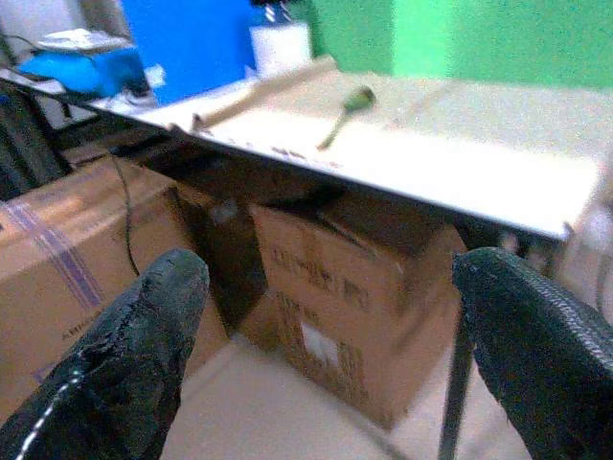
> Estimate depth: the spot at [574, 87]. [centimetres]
49.8
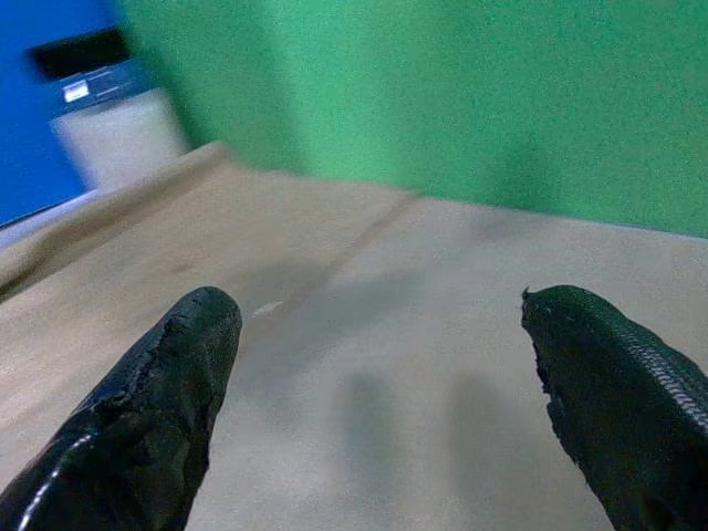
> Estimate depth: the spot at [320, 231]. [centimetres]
34.1
